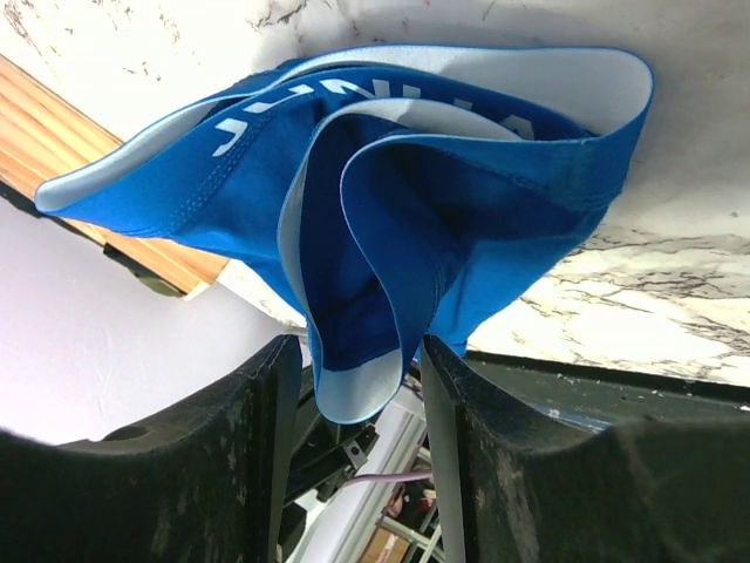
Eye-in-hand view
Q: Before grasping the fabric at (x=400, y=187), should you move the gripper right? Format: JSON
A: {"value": true}
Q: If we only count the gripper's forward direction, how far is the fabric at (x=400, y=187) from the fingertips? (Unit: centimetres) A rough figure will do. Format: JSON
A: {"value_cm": 2}
